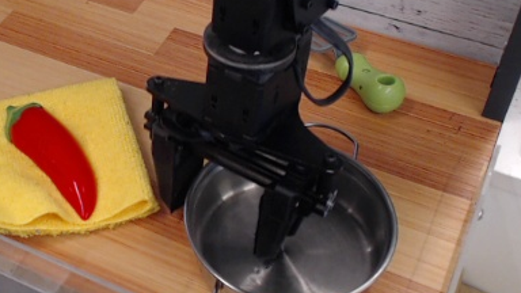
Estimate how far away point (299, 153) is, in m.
0.362
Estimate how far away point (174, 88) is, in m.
0.396
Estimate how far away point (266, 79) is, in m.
0.348
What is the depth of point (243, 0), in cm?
32.9
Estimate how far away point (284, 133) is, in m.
0.372
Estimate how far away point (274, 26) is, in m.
0.333
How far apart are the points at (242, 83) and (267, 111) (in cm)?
2.2
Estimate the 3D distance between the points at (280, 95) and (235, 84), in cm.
2.7
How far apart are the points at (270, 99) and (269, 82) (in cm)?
1.3
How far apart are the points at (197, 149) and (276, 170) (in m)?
0.042
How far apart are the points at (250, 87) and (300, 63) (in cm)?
3.8
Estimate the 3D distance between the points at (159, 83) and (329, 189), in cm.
9.4
